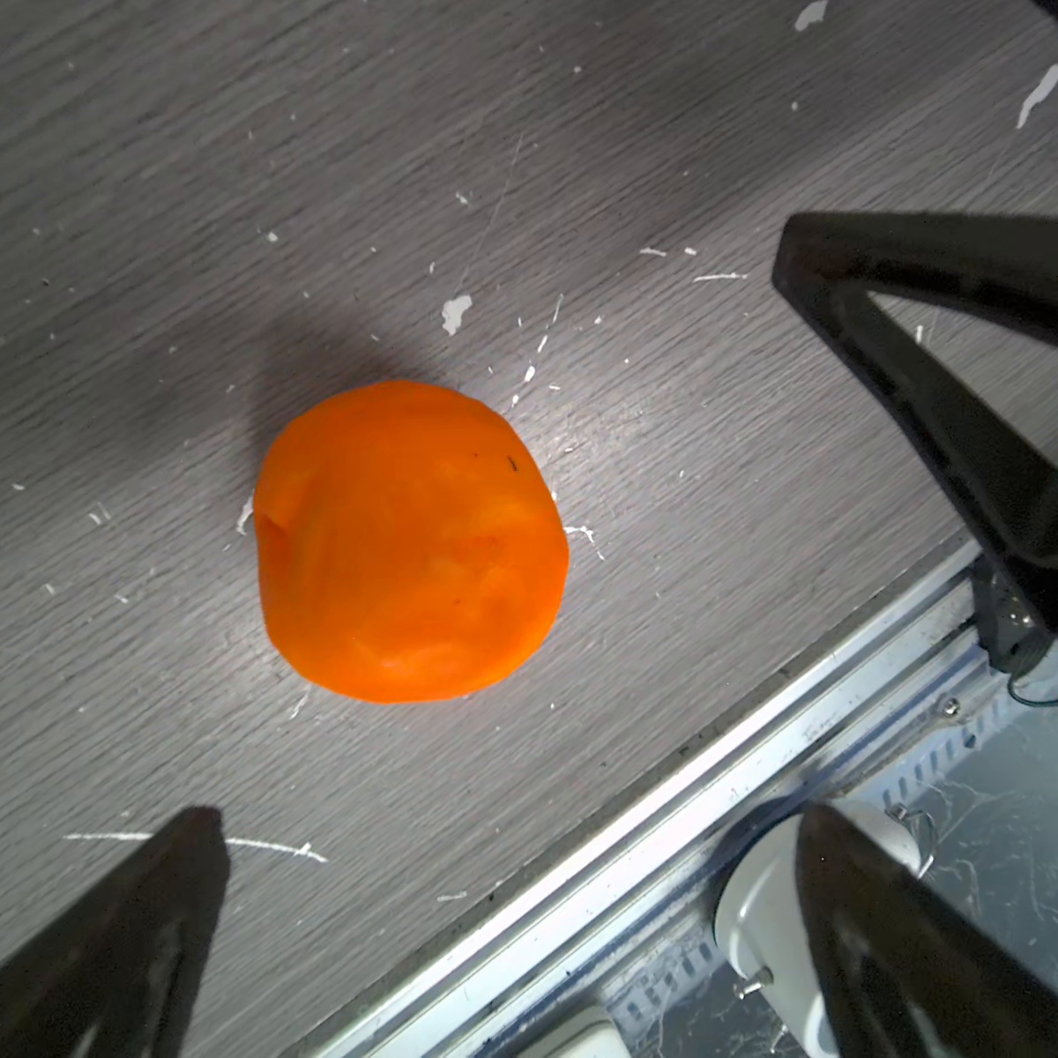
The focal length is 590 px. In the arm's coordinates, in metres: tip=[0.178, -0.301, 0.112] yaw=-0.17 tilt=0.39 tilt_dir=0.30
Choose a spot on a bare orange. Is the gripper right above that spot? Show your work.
Bare orange: pixel (412, 541)
Going straight down, the gripper lands at: (386, 594)
Offset right in the image ≈ -0.005 m (measured parallel to the ground, though from here the point appears right of the landing spot)
Offset up in the image ≈ 0.039 m
Image right, in the arm's axes = (cos(yaw), sin(yaw)) = (cos(-0.17), sin(-0.17)) = (0.986, -0.169)
Image up, in the arm's axes = (-sin(yaw), cos(yaw)) = (0.169, 0.986)
Move = offset right × image right + offset up × image up = -0.005 × (0.986, -0.169) + 0.039 × (0.169, 0.986) = (0.002, 0.039) m
New position = tip + move = (0.178, -0.301) + (0.002, 0.039) = (0.180, -0.262) m
Length of the move = √(0.002² + 0.039²) = 0.039 m
Lined up (within 0.02 m)? 0.039 ≥ 0.02, so no
